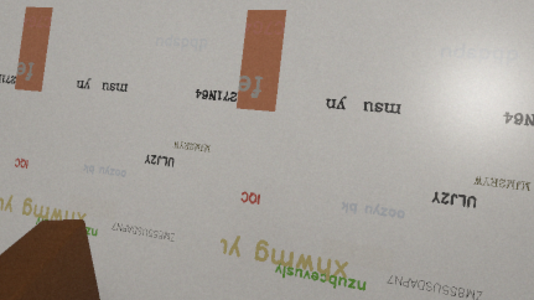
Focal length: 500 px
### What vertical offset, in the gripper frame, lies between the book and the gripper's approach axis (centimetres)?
up 1.4 cm

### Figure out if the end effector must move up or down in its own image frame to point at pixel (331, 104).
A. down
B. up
B

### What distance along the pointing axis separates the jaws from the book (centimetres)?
2.2 cm

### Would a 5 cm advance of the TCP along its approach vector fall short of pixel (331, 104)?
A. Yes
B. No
B

